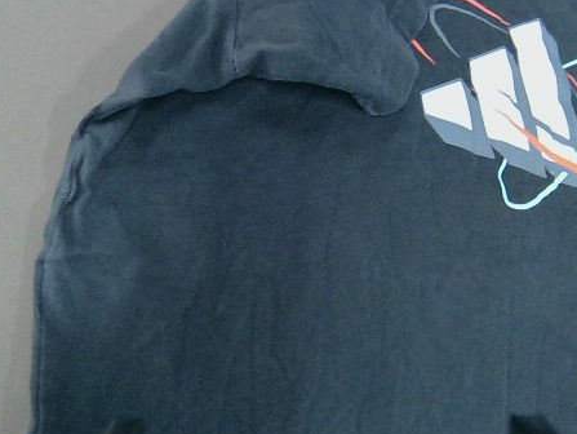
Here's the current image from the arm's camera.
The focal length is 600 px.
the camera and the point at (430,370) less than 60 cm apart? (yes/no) Yes
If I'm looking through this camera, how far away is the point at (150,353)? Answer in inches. Maybe 11.3 in.
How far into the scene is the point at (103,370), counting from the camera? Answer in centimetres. About 27.7 cm.
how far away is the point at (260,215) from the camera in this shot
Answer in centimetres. 33.1 cm or so.
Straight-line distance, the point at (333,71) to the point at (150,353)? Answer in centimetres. The distance is about 18.7 cm.
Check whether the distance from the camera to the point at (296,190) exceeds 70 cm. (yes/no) No
